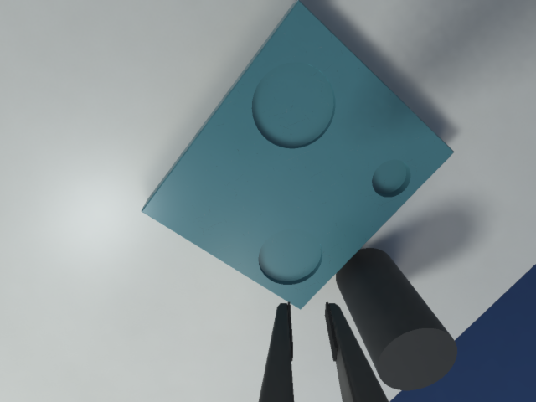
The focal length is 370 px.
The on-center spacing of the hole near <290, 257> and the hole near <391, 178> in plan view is 6.1 centimetres.
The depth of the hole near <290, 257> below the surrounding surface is 0.3 centimetres.
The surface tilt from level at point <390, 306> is 90 deg.
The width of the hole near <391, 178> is 1.9 centimetres.
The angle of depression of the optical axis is 66 deg.
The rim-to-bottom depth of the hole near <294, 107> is 0.3 centimetres.
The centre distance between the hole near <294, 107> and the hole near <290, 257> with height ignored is 7.3 centimetres.
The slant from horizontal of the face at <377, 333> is 90 deg.
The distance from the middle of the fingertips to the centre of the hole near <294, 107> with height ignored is 4.5 centimetres.
